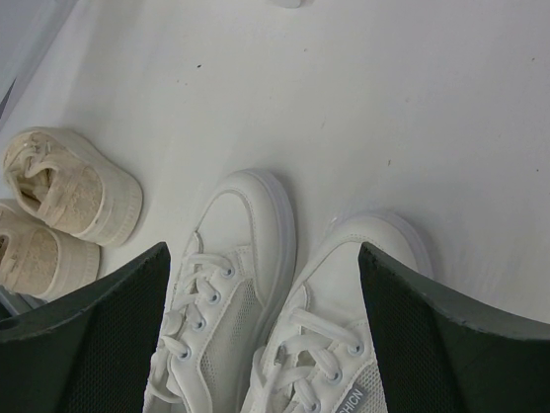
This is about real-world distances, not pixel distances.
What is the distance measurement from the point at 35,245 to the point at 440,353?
1.339 feet

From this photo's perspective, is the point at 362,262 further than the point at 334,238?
No

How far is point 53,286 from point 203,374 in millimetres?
233

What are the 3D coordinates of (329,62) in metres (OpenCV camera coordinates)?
(0.045, -0.120, 0.320)

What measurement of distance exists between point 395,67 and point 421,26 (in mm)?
35

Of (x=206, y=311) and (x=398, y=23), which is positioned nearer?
(x=206, y=311)

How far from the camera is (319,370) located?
0.215 metres

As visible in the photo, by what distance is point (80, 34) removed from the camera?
545mm

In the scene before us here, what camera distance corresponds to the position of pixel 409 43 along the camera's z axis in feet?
0.941

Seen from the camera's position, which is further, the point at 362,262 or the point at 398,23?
the point at 398,23

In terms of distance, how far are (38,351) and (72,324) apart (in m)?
0.013

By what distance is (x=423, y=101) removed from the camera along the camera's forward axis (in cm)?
27.4

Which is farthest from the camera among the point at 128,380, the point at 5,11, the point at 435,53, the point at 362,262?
the point at 5,11

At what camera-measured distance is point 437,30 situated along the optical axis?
0.911 ft

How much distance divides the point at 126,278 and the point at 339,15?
0.978ft

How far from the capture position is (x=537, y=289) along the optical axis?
22.0 cm

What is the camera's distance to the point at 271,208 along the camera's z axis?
11.12 inches

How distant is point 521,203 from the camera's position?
0.762ft

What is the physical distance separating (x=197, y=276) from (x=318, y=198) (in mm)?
108

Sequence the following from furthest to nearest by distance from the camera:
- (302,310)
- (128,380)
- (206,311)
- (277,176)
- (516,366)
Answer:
(277,176) → (206,311) → (302,310) → (128,380) → (516,366)

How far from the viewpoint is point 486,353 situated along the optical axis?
2.51 inches

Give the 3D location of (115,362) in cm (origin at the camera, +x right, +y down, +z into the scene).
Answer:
(-4.0, 3.9, 9.6)

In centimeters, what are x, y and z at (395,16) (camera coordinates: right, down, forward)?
(9.4, -14.8, 29.7)
